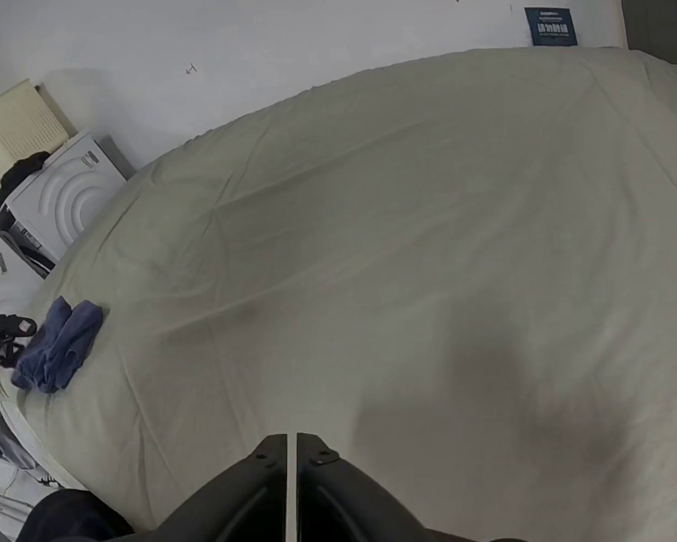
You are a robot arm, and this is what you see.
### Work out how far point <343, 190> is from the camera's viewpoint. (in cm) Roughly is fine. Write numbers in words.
Thirty-six centimetres

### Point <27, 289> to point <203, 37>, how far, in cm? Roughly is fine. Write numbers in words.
One hundred sixteen centimetres

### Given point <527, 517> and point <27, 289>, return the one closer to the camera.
Point <527, 517>

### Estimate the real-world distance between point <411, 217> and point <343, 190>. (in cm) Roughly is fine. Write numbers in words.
Ten centimetres

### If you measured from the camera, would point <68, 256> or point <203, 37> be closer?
Point <68, 256>

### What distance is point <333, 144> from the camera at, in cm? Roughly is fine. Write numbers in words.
Forty-seven centimetres

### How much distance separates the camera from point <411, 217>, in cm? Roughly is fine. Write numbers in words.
Twenty-nine centimetres

